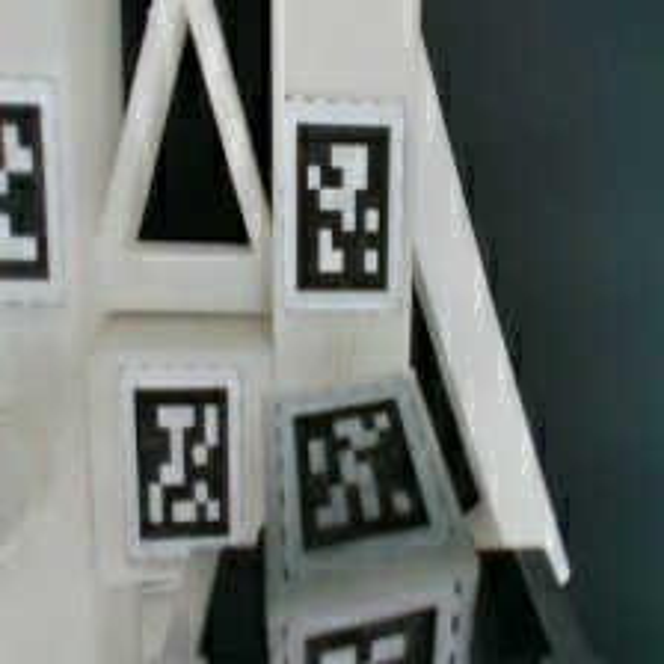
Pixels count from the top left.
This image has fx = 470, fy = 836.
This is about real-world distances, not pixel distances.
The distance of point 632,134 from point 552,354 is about 6 centimeters.
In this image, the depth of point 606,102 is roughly 20 centimeters.
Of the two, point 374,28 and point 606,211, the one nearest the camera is point 374,28.
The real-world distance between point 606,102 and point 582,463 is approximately 9 centimeters.
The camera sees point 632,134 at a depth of 20 centimeters.
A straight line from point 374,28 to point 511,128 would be 11 centimeters long.
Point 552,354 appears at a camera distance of 21 centimeters.
